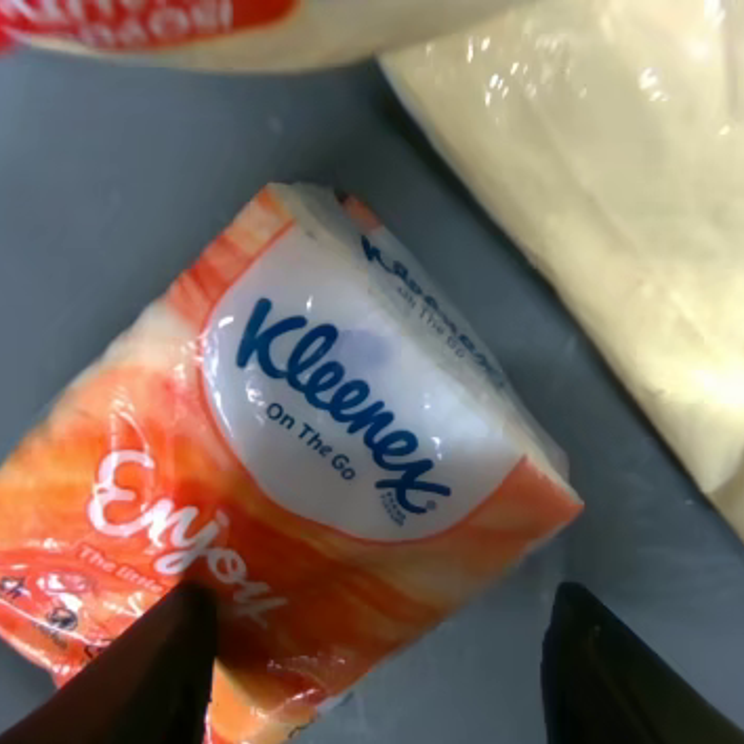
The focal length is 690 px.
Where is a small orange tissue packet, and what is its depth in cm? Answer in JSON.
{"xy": [291, 455], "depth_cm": 7.4}
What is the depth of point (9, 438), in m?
0.114
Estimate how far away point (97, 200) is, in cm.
10.2
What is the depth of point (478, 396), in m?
0.073
